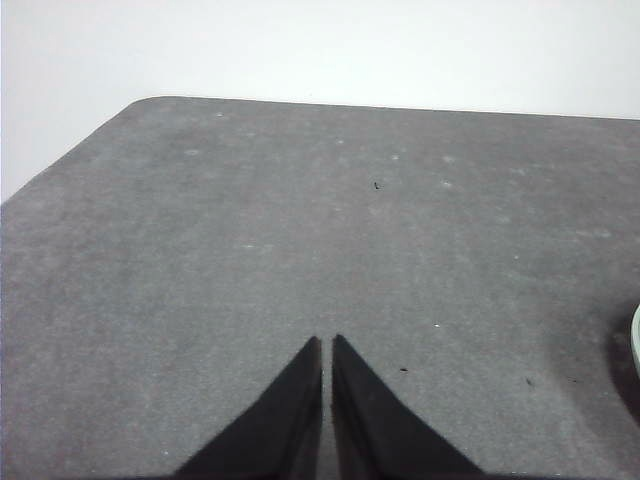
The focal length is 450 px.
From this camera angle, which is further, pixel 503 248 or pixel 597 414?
pixel 503 248

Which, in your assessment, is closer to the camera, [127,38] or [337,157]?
[337,157]

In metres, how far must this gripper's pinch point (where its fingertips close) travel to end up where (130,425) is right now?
0.162

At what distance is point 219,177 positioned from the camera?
0.479 m

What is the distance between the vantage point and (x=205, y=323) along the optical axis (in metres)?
0.295

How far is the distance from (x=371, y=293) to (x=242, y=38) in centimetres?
49.0

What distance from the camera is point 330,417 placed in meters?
0.243

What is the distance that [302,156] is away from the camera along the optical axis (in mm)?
537

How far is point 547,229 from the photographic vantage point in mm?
417

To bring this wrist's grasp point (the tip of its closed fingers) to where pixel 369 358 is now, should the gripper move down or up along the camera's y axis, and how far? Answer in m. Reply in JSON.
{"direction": "down", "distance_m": 0.042}

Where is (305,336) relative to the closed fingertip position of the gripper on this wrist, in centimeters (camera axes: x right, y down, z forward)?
(-1.5, 3.2, 16.6)

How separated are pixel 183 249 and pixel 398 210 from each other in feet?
0.655

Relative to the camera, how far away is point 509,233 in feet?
1.342

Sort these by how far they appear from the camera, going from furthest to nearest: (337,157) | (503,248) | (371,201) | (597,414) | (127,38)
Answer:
(127,38) → (337,157) → (371,201) → (503,248) → (597,414)

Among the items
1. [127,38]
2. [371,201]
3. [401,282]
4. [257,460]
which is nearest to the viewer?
[257,460]

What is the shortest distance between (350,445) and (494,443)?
17.3 centimetres

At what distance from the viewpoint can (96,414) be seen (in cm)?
23.7

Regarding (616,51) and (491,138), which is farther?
(616,51)

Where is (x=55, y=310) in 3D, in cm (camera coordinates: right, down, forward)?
(-17.9, 4.6, 30.0)

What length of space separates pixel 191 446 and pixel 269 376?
55mm

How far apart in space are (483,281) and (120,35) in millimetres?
611

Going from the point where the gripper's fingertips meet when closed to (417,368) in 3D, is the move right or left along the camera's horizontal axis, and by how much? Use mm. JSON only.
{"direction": "right", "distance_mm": 53}

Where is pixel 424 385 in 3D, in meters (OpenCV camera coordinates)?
(0.056, 0.083, 0.261)

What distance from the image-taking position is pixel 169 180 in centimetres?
46.7

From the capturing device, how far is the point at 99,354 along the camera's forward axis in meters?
0.270

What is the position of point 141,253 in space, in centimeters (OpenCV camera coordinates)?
(-14.6, 1.0, 35.7)

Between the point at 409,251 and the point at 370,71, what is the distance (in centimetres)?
40.1
